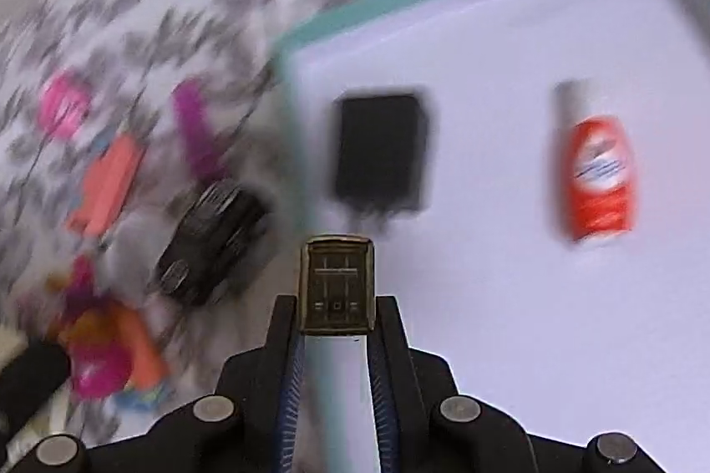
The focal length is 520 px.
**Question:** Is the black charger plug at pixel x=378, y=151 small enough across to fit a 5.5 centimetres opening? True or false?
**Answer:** True.

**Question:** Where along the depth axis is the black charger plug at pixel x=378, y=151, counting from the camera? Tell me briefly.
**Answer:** Approximately 22.4 centimetres.

